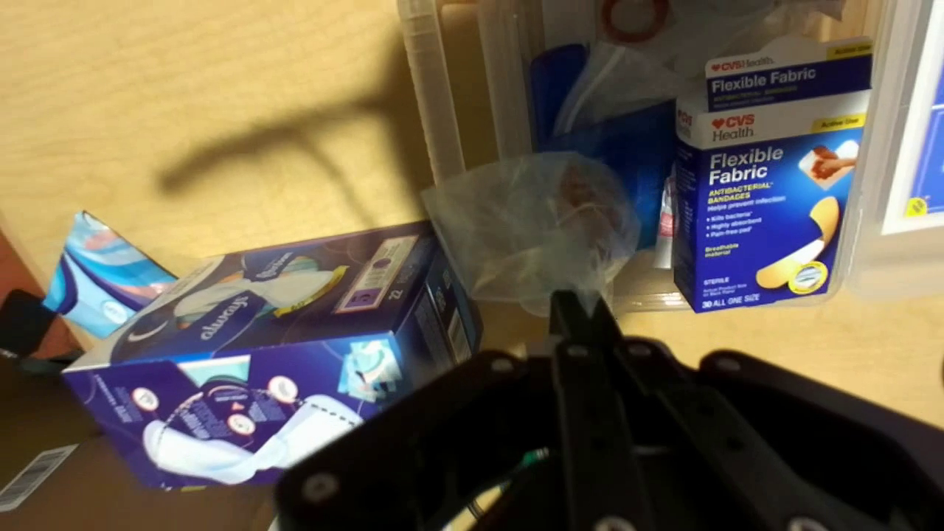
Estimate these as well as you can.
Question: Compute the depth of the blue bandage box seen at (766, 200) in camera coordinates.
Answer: 10.3 in

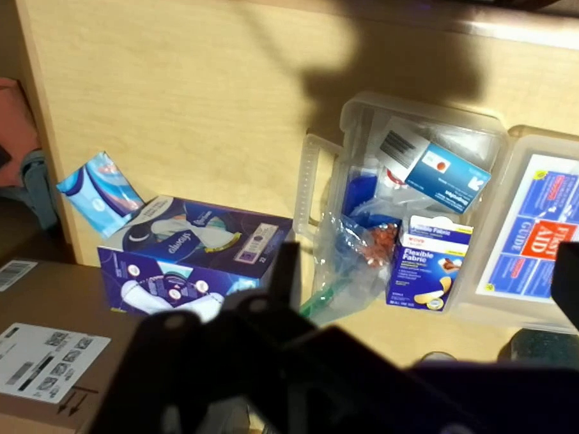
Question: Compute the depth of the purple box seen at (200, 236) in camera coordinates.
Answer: 22.6 in

